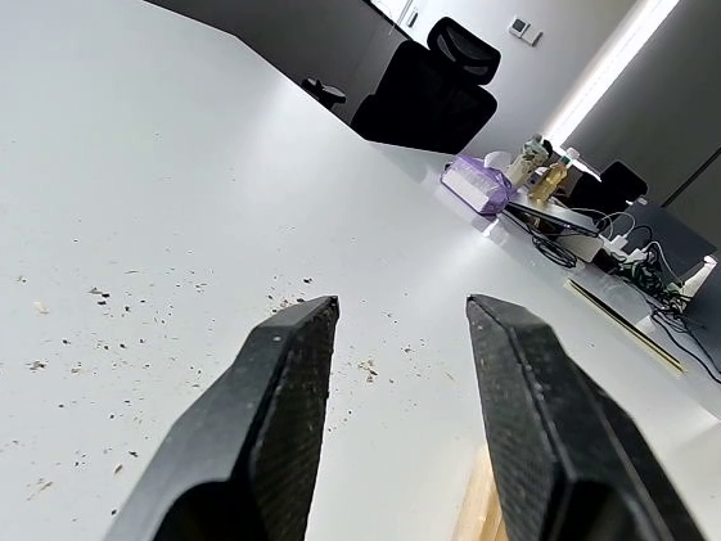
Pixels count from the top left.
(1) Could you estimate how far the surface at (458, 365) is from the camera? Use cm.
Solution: 24.5 cm
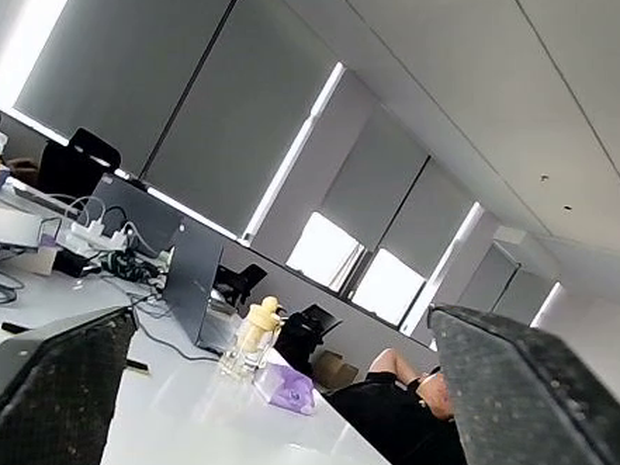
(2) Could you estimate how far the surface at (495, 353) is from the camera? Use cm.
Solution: 7.3 cm
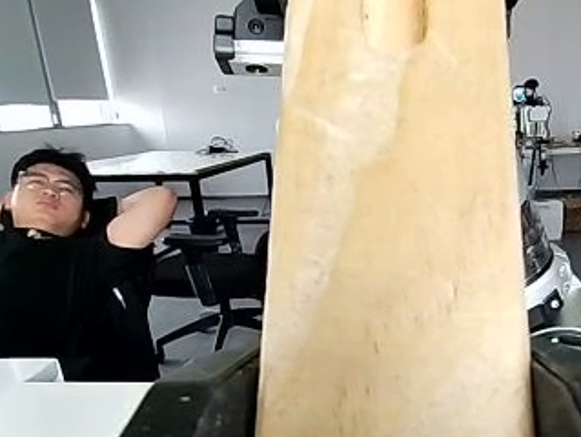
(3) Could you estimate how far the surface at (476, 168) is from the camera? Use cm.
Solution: 8.1 cm
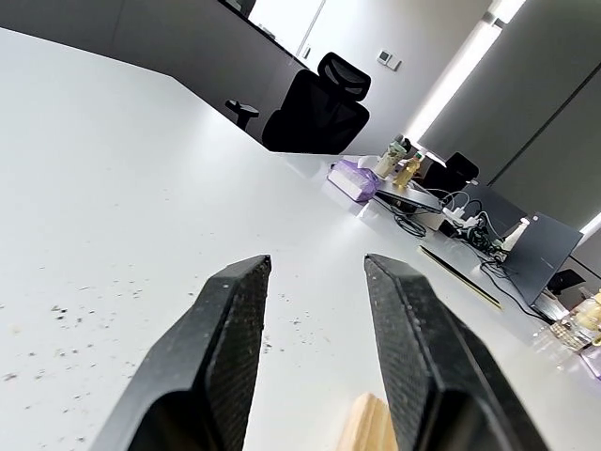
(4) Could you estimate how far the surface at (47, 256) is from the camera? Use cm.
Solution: 16.5 cm
